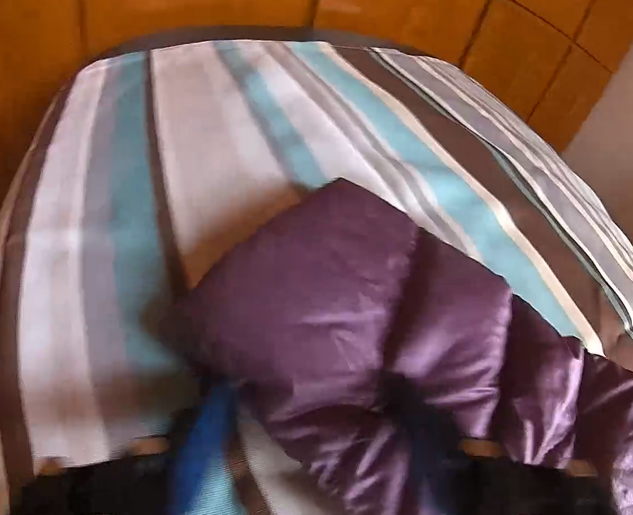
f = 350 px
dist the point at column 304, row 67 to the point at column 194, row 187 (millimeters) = 185
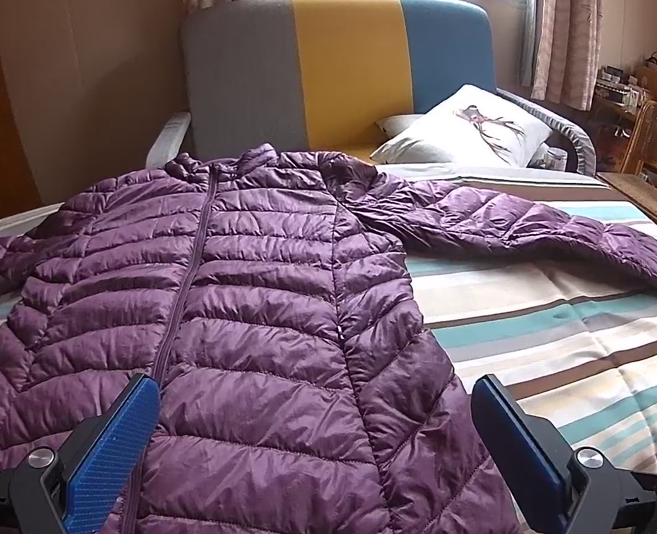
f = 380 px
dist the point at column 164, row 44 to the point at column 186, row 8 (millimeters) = 178
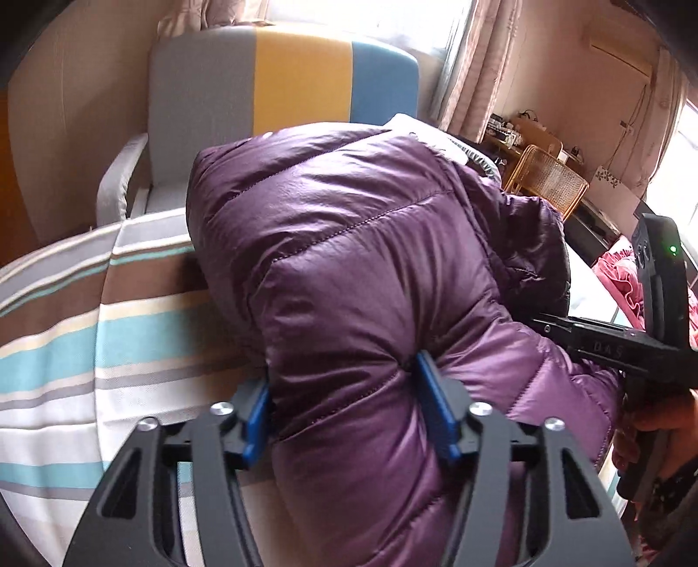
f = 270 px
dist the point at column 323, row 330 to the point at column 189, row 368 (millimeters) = 114
